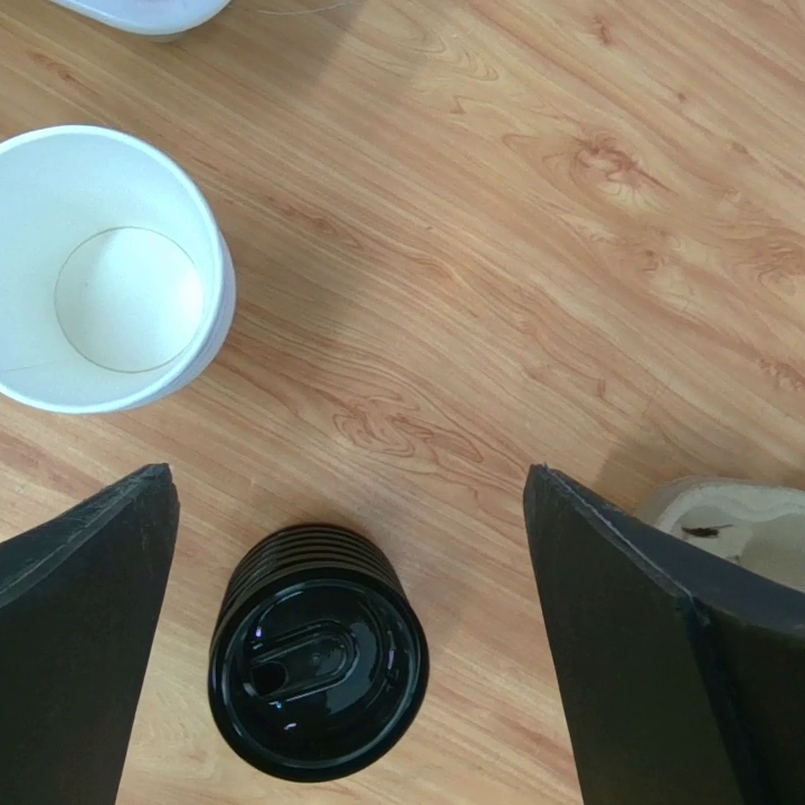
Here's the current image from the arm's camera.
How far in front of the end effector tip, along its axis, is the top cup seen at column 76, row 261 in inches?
5.9 inches

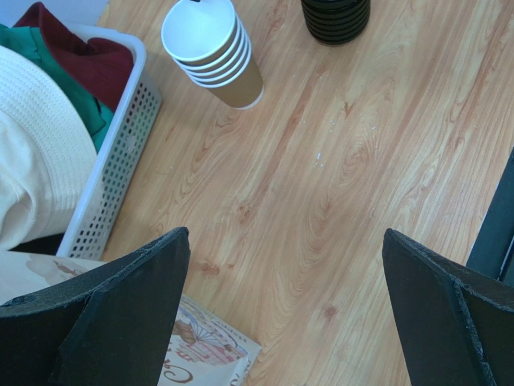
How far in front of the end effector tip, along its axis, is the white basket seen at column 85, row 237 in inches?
6.5 inches

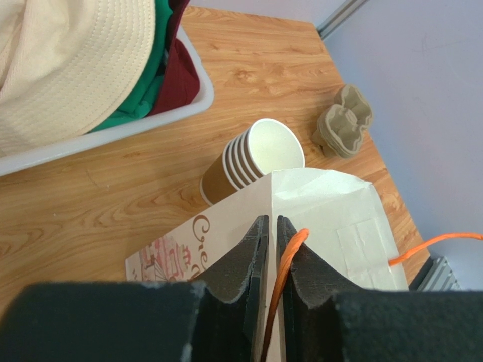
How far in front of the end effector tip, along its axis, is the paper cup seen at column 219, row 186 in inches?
7.6 inches

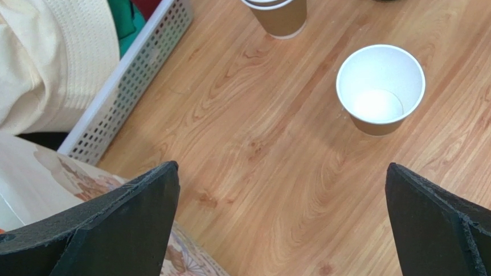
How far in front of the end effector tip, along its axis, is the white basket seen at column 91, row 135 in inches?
8.0 inches

